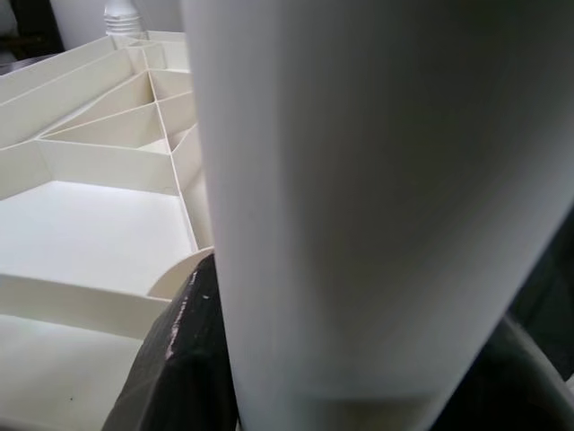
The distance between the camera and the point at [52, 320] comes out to 16 cm.
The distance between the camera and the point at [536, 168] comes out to 5 cm.
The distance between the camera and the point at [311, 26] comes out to 4 cm.
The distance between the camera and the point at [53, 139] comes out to 26 cm.
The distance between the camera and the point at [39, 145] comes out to 25 cm.
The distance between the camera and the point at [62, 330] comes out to 15 cm.
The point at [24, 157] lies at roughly 24 cm from the camera.
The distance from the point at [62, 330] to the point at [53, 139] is 16 cm.
